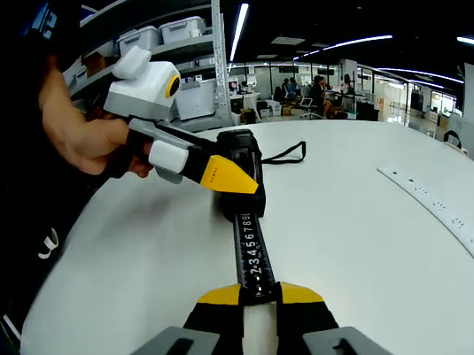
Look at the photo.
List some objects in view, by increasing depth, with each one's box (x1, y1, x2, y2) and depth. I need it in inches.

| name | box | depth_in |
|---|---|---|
| clear plastic storage box | [175, 79, 215, 120] | 44.0 |
| cardboard box | [328, 106, 345, 119] | 149.6 |
| cardboard box | [240, 109, 257, 124] | 152.7 |
| office chair | [299, 97, 323, 120] | 168.6 |
| white pillar | [338, 59, 357, 84] | 177.8 |
| office chair | [273, 87, 284, 102] | 206.5 |

